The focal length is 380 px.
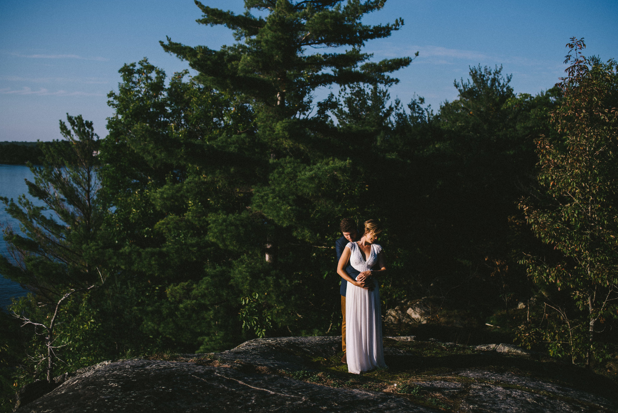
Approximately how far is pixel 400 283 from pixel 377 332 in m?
9.69

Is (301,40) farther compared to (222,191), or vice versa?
(222,191)

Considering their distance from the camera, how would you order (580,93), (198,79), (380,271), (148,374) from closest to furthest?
(148,374), (380,271), (580,93), (198,79)

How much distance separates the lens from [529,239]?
13.9 metres

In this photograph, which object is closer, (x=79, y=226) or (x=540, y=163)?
(x=540, y=163)

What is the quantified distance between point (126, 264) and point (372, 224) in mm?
10475

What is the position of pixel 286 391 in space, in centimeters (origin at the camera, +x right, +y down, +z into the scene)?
(-21, 172, 349)

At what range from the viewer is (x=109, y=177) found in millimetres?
17567

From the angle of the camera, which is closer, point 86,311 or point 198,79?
point 198,79

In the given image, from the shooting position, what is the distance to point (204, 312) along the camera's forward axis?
1172cm

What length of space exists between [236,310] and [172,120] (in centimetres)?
1096

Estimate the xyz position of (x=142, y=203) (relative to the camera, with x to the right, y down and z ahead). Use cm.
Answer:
(-728, -14, 1655)

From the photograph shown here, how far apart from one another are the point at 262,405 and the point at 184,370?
1103mm

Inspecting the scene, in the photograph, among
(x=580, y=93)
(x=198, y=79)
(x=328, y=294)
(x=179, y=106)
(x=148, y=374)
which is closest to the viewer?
(x=148, y=374)

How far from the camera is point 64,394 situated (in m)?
3.28

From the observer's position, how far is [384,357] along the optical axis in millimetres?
5215

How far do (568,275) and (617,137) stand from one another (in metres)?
2.64

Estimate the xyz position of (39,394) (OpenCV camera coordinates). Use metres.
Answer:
(-2.91, 2.03, 4.10)

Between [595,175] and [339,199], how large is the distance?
6.04 metres

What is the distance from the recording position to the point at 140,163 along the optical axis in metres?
18.7

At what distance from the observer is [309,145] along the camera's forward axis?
10.4 meters

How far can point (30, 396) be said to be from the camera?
4043 millimetres

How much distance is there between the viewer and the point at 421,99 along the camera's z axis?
20.1 meters
